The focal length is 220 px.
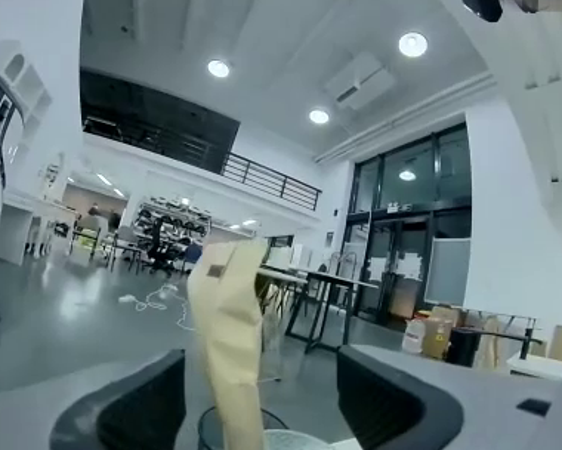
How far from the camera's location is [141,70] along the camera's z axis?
5.13 metres

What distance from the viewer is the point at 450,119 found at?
4.07 m

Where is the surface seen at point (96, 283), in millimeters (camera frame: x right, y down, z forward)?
(-2194, 673, 2114)

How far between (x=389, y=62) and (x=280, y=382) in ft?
21.20

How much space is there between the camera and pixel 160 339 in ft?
4.42

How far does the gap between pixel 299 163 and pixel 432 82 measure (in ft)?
15.01

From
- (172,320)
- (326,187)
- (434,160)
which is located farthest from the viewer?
(326,187)

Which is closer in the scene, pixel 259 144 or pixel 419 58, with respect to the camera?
pixel 419 58

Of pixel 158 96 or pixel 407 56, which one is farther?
pixel 158 96

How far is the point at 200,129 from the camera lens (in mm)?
7111

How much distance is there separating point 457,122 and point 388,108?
2008 millimetres

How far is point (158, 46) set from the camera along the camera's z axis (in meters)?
5.20

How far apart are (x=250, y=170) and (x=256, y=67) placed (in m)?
3.09

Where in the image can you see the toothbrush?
(231,341)

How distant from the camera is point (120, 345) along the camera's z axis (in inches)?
41.45

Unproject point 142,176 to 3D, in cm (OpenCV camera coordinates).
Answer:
(-356.8, -130.7, 516.4)

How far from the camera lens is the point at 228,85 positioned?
244.57 inches

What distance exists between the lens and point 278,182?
23.483 feet
